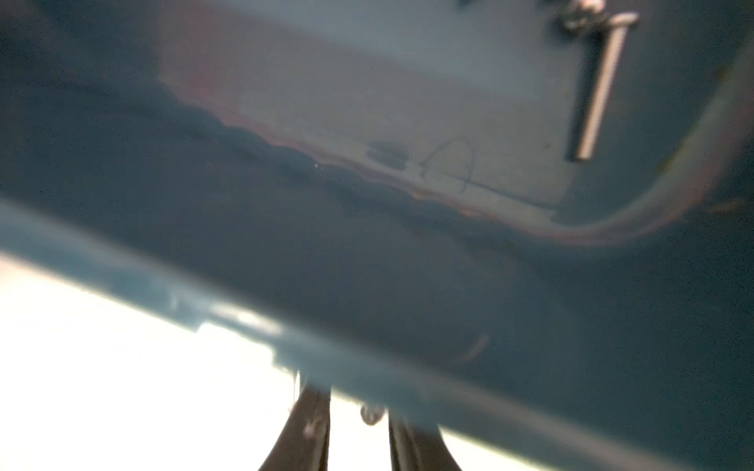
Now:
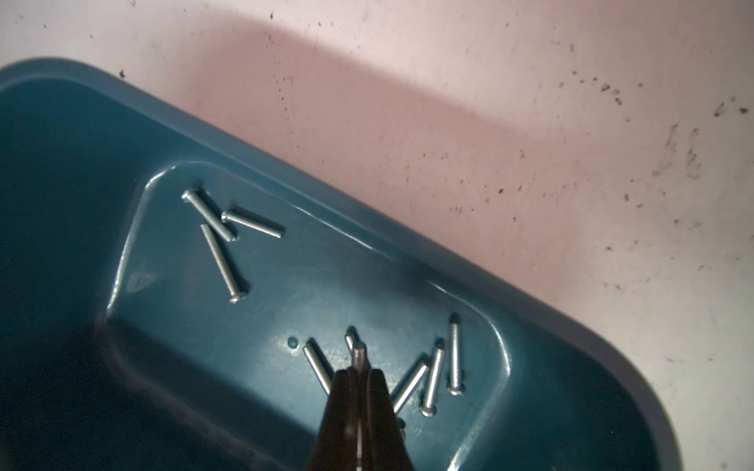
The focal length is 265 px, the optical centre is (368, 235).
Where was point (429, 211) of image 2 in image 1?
out of view
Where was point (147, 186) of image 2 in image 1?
out of view
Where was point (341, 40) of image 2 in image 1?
out of view
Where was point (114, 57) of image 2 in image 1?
out of view
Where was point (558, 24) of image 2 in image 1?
out of view
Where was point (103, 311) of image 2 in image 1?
out of view
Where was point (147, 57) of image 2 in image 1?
out of view
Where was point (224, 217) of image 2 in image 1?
out of view
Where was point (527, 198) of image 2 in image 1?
out of view
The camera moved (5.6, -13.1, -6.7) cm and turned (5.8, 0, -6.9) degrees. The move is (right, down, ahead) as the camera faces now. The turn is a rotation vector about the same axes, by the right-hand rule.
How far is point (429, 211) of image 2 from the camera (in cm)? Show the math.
Same point in image 1: out of view, so can't triangulate
Estimated depth ~ 13.1 cm
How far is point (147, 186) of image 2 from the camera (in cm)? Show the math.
Same point in image 1: out of view, so can't triangulate
Estimated depth ~ 14.5 cm
